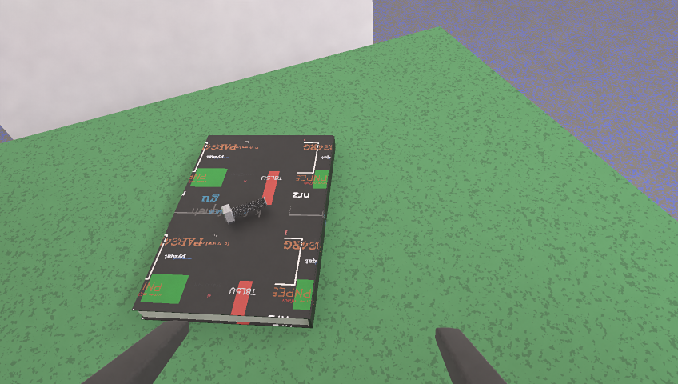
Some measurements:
> What is the depth value of the spot at pixel column 391, row 223? In inches, please. Just the number.
14.4
> Please compute the straight-line distance between the book at pixel column 253, row 249 and the bolt at pixel column 241, row 210. In inches, please. Just the number.
1.5
> Given the spot at pixel column 669, row 158 and the book at pixel column 253, row 249, return the one closer to the camera.
book at pixel column 253, row 249
> Next: depth of the spot at pixel column 54, row 101 minus depth of the spot at pixel column 223, row 245. In inches, please. Just the number.
15.3
> Looking at this photo, is the spot at pixel column 464, row 110 or the bolt at pixel column 241, row 210 farther from where the picture was taken?
spot at pixel column 464, row 110
> How far from the camera would you say the spot at pixel column 33, row 130 is? In inches, please. Just the number.
29.6
> what is distance between the spot at pixel column 634, row 150 and the spot at pixel column 391, row 223
In inches, please. Just the number.
58.4
